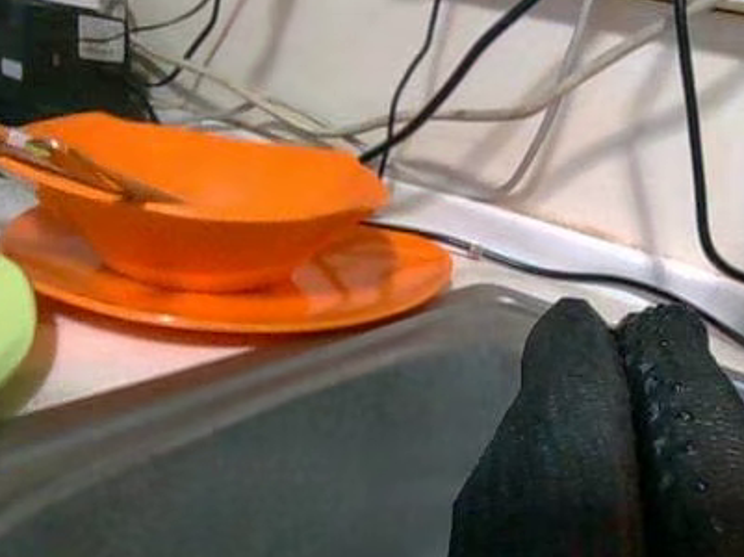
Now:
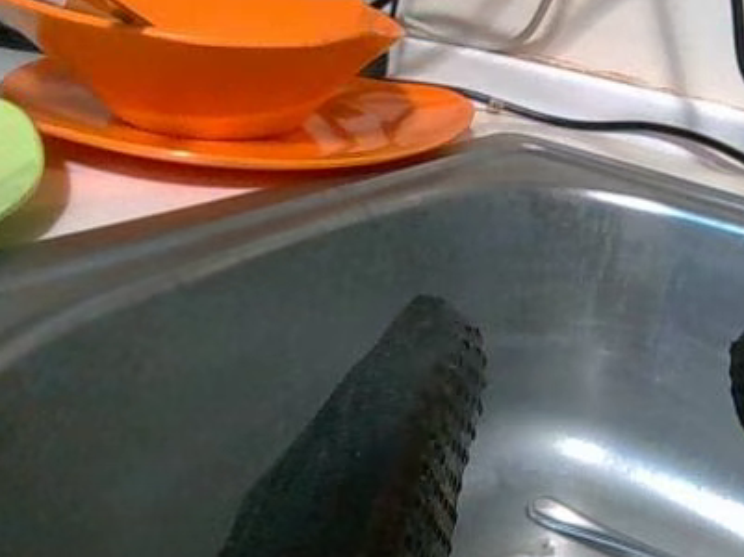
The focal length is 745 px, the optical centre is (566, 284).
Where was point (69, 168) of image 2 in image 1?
[58, 322]
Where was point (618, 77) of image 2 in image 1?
[592, 231]
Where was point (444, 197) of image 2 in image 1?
[417, 357]
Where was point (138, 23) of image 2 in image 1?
[140, 199]
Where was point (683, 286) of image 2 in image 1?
hidden
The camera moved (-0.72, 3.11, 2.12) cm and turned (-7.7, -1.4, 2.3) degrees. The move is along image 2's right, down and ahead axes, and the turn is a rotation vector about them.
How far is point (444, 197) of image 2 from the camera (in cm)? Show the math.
Same point in image 1: (417, 357)
Lens distortion: small
With the camera's turn undone = (417, 357) rotated by (7.7, 1.4, -2.3) degrees = (438, 262)
Parallax in y = 262 - 197 = 65 px
Pixels from centre = 262 - 284 = -22 px
Depth = (focal length * move down - pixels from centre * move ahead) / parallax = (745 * 3.11 - (-22) * 2.12) / 65 = (2316.95 - (-46.64)) / 65 = 2363.59 / 65 = 36.4 cm
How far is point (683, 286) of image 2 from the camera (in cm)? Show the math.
Same point in image 1: hidden, so can't triangulate
Depth by eye: about 40.7 cm
